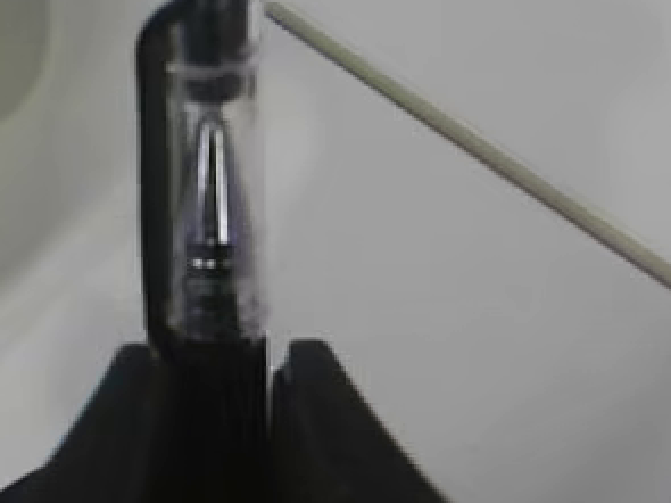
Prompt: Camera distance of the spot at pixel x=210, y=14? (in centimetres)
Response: Around 10.6 centimetres.

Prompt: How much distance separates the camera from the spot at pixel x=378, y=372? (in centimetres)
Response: Approximately 24.8 centimetres.

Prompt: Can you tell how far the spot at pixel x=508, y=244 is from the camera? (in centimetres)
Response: Somewhere near 26.1 centimetres.

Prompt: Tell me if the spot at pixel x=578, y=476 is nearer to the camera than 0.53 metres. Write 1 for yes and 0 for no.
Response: 1

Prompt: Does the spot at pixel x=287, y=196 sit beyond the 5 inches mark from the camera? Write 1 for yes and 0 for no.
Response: 1

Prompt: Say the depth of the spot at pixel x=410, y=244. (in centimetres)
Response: The depth is 26.1 centimetres.

